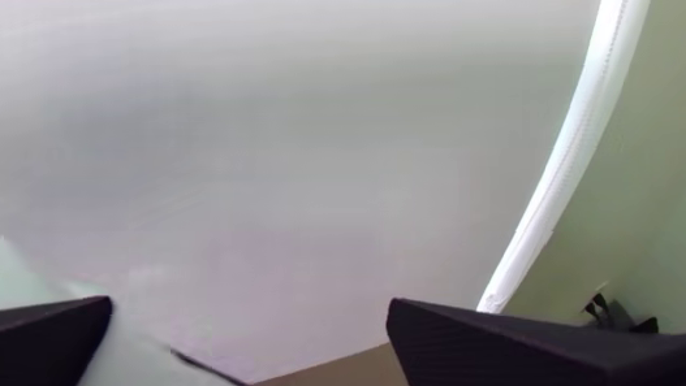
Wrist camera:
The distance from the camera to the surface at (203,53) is 20.4 centimeters.
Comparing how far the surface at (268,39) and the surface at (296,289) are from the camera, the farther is the surface at (296,289).
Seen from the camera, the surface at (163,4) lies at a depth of 18.1 centimeters.
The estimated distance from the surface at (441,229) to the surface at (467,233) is 4.5 centimeters.
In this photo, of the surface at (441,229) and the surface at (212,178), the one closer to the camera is the surface at (212,178).
